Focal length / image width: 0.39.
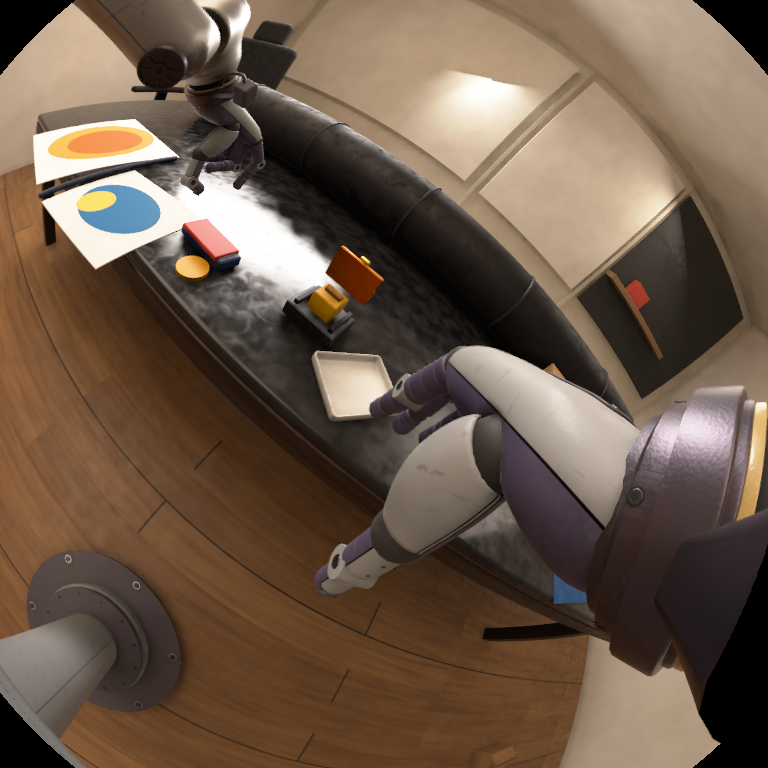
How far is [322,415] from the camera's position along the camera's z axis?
0.43 metres

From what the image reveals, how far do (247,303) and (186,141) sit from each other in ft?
2.92

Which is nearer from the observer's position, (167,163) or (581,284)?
(167,163)

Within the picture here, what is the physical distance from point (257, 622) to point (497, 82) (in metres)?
3.89

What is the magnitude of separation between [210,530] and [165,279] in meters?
0.82

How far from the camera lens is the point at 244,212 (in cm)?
59.4

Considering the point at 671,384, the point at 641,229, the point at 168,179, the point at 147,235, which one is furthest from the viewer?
the point at 671,384

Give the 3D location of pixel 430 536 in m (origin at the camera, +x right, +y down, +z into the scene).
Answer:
(0.015, 0.049, 0.086)

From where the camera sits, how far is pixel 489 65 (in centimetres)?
144.1

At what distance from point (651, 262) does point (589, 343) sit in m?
1.16

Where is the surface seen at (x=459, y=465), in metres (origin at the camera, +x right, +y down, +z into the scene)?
(0.021, 0.022, 0.078)

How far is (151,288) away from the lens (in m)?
0.39

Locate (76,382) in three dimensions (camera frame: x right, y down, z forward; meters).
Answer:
(-1.164, -0.006, 0.691)

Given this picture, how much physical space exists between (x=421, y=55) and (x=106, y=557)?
398.5 cm

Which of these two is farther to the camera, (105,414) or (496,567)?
(105,414)

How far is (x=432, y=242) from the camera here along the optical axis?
2.806 ft

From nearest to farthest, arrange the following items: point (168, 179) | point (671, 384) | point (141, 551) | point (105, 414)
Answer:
point (168, 179), point (141, 551), point (105, 414), point (671, 384)

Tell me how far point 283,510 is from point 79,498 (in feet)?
2.52

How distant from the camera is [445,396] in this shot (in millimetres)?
190

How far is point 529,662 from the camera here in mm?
1092

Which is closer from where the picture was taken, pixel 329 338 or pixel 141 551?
pixel 329 338

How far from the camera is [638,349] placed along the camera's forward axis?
2387mm

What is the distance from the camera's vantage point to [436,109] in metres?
1.90
